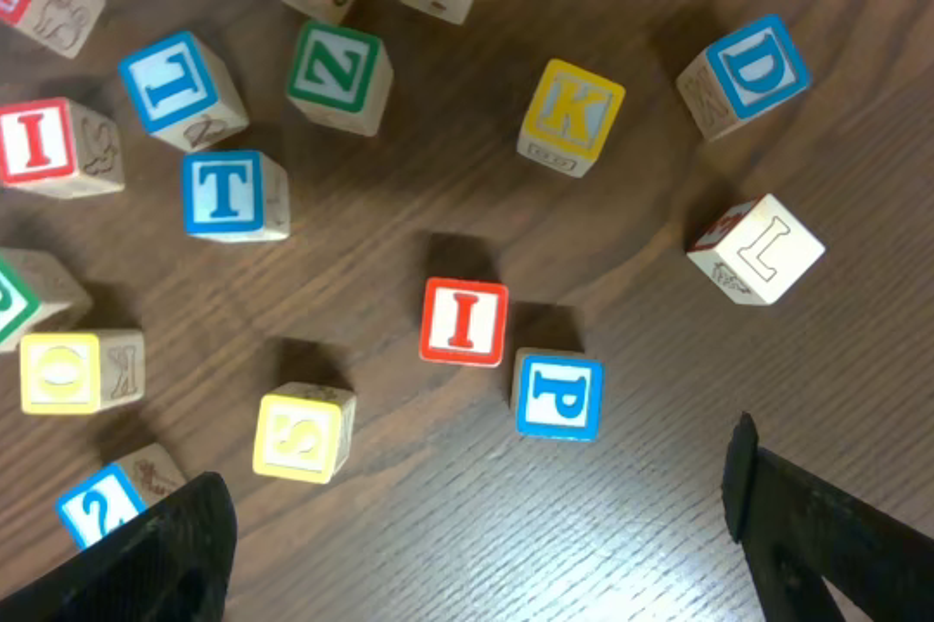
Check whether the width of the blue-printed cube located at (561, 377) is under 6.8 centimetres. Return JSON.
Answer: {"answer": true}
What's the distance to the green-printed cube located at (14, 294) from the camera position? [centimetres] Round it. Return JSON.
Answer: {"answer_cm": 21}
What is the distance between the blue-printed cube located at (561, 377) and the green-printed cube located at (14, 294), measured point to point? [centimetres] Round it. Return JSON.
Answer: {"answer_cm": 21}
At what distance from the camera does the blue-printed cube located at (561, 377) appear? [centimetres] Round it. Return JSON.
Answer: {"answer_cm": 21}
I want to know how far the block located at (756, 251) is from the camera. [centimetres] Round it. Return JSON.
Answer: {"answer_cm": 21}
